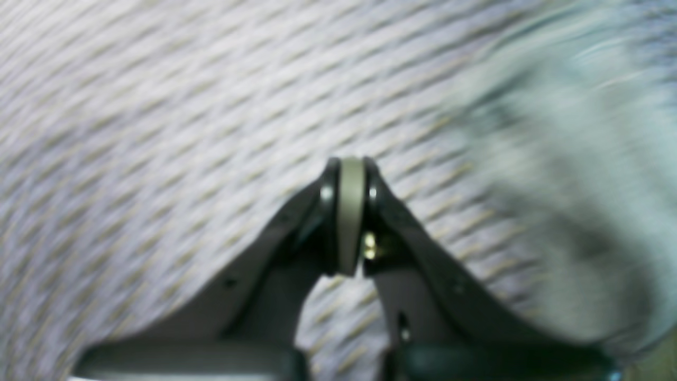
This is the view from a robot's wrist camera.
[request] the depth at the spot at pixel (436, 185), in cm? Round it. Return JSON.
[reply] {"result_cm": 21}
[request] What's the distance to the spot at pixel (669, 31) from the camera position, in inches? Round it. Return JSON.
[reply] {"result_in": 8}
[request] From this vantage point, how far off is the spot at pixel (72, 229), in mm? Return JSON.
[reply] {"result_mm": 207}
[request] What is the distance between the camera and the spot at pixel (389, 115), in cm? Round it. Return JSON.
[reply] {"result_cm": 22}
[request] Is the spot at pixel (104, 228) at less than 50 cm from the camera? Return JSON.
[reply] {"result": true}
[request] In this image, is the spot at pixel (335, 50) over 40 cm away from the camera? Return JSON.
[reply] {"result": false}
